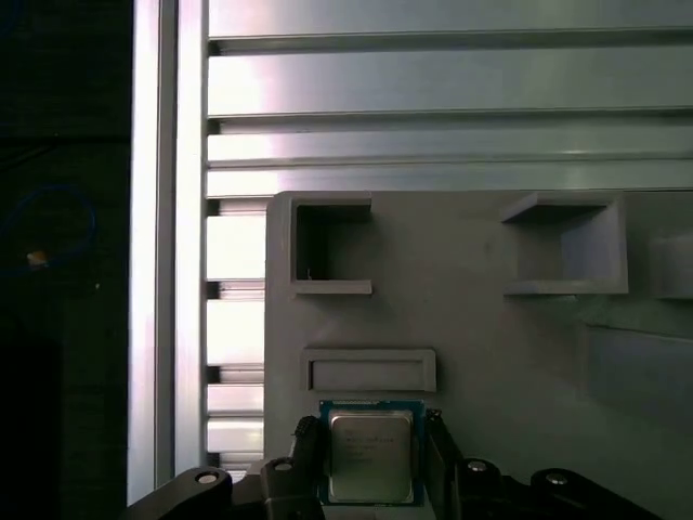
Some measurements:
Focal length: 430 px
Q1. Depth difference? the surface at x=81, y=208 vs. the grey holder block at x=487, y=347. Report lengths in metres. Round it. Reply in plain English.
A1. That's about 0.88 m.

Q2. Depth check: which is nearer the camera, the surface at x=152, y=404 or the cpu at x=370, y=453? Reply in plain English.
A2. The cpu at x=370, y=453, I think.

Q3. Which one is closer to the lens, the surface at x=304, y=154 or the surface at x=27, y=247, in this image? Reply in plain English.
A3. Should be the surface at x=304, y=154.

